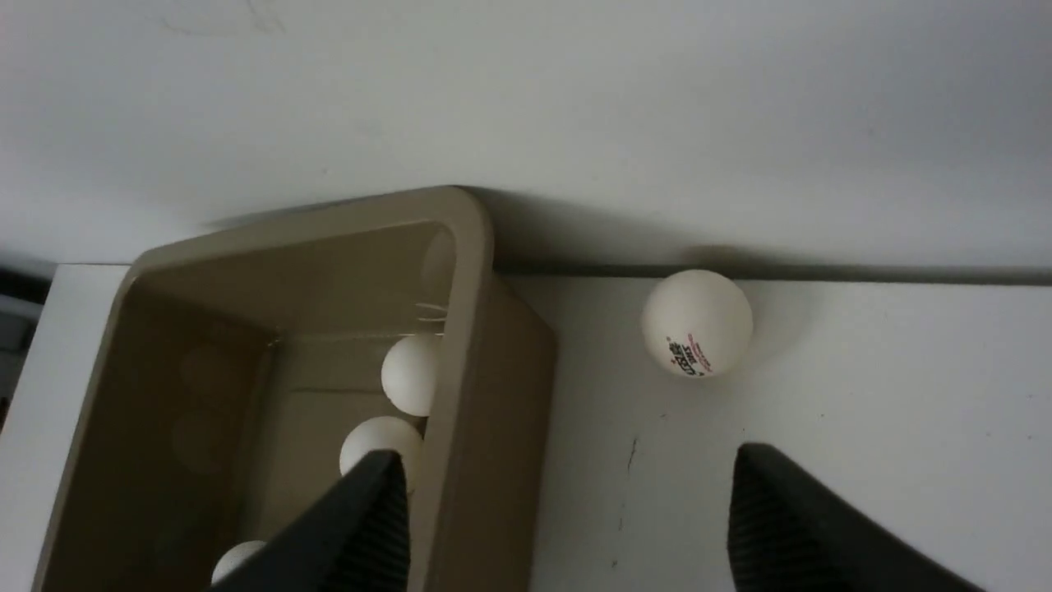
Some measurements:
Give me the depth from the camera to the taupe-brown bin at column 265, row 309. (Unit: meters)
Somewhere near 0.447 meters.

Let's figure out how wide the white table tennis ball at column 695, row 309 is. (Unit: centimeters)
My estimate is 3.9 centimeters.

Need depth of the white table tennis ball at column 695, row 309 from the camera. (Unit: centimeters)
Somewhere near 26.0 centimeters.

